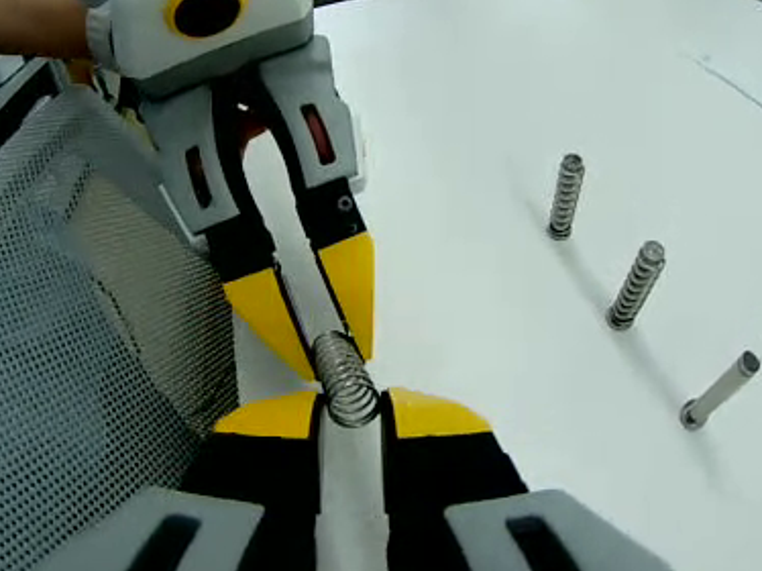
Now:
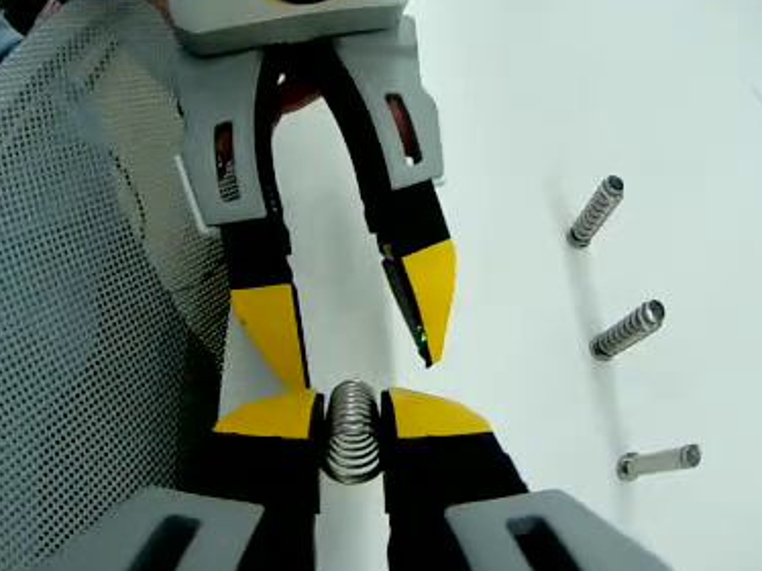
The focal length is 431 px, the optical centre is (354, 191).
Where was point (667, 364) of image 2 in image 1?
[688, 308]
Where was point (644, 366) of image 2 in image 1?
[666, 312]
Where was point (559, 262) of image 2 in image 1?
[549, 257]
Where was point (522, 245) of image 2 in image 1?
[508, 253]
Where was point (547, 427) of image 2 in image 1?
[593, 407]
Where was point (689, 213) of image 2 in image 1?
[657, 174]
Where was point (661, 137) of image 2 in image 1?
[607, 121]
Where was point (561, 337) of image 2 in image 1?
[575, 321]
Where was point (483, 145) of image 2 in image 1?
[443, 180]
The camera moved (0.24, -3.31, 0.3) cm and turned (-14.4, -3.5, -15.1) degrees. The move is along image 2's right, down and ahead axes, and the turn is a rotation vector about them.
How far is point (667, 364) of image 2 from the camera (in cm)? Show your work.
Same point in image 1: (688, 308)
Lens distortion: too large to triangulate
Estimated depth ≈ 19.9 cm
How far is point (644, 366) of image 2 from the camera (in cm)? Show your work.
Same point in image 1: (666, 312)
Lens distortion: too large to triangulate
Estimated depth ≈ 20.0 cm
